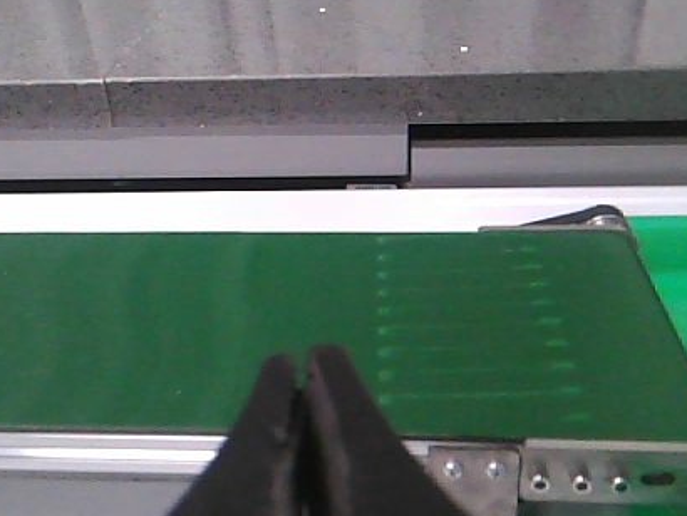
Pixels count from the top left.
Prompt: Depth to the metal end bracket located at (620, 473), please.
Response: about 0.317 m

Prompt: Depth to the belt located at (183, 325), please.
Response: about 0.380 m

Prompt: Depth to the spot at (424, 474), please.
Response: about 0.084 m

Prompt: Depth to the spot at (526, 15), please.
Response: about 0.672 m

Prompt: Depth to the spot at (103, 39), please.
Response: about 0.659 m

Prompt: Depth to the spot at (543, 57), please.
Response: about 0.591 m

